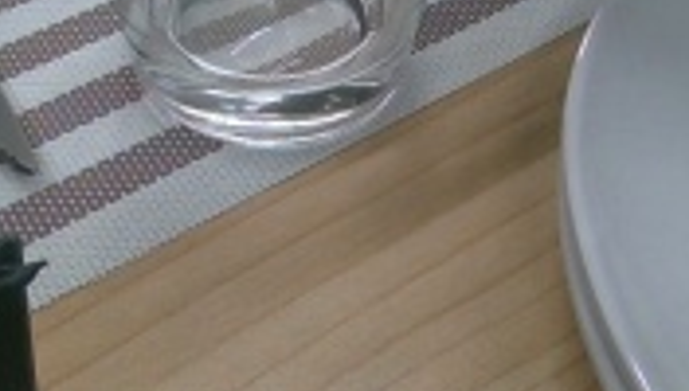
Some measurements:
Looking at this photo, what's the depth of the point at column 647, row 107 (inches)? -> Approximately 7 inches.
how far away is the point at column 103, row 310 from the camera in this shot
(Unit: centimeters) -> Approximately 16 centimeters.
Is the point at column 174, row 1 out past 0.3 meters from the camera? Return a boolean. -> False
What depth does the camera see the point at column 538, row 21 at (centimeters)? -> Approximately 21 centimeters.
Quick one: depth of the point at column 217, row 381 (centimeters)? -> Approximately 15 centimeters.
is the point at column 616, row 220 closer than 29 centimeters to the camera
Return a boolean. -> True
